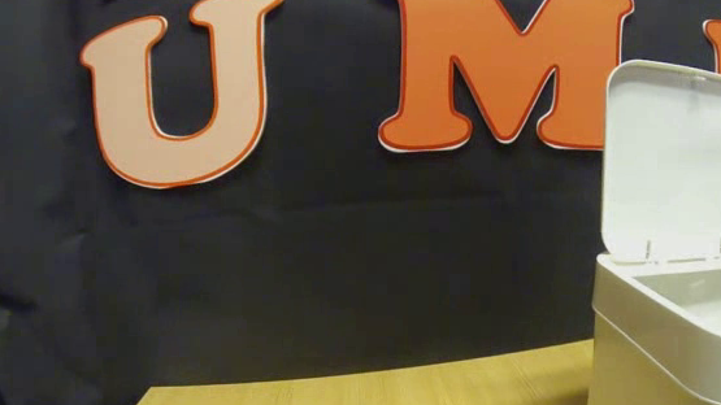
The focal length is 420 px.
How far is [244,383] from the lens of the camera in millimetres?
624

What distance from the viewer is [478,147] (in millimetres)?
534

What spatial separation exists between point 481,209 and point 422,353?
0.28 meters

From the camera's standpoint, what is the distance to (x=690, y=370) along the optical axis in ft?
0.51

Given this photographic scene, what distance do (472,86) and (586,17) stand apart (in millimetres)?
218

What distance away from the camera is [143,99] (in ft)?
1.66

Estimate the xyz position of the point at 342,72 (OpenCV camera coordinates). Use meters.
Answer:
(-0.028, -0.190, 0.510)

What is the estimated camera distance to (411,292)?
0.58 metres

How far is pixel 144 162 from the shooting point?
525 mm

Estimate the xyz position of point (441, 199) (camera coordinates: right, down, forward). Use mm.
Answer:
(107, -6, 550)

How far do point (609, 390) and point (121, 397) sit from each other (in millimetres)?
766

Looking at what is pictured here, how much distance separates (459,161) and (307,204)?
20.9cm

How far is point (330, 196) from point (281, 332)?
0.25m

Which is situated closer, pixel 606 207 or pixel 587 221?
pixel 606 207

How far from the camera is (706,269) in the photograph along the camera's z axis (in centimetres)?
27.3

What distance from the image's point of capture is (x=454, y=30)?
490mm

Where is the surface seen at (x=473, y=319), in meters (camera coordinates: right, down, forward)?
(0.172, 0.201, 0.591)

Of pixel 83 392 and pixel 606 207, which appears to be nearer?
pixel 606 207

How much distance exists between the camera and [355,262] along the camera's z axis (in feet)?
1.87

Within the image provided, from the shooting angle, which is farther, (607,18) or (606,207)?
(607,18)

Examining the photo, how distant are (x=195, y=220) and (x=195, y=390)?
352 millimetres
